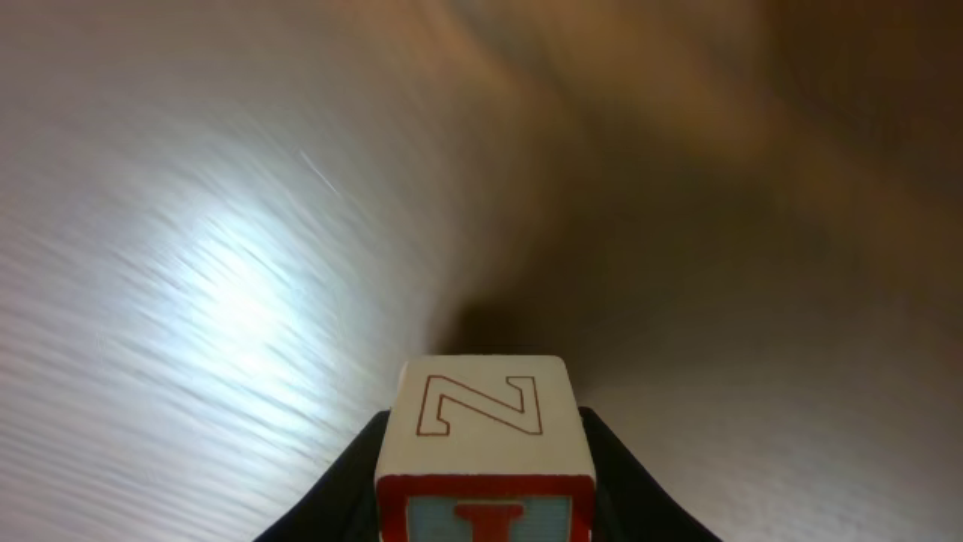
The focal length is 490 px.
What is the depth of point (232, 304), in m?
0.11
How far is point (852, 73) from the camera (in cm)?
9.2
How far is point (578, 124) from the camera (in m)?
0.10
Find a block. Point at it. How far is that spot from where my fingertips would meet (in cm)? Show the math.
Where the fingertips would meet: at (475, 447), depth ≈ 9.5 cm
Block: at (486, 471), depth ≈ 6.6 cm
Ahead = object depth − fingertip depth = 6.6 − 9.5 = -2.9 cm
Right of the fingertips ≈ 0.2 cm
Down from the fingertips ≈ -0.7 cm
Total distance = √(ahead² + right² + down²) = √((-2.9)² + 0.2² + (-0.7)²) = 3.0 cm
